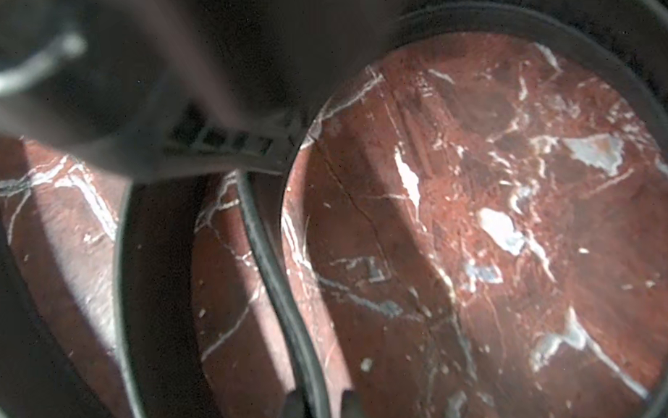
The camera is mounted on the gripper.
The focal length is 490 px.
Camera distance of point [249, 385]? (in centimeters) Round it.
The depth is 14 centimeters.

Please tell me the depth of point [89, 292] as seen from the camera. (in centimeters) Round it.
Somewhere near 16 centimeters.

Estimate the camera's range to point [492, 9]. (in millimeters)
Approximately 134 millimeters.

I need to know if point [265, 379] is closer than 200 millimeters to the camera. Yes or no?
yes

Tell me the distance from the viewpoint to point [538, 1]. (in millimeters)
124 millimeters from the camera.

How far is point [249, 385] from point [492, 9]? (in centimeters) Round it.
About 12 centimeters.

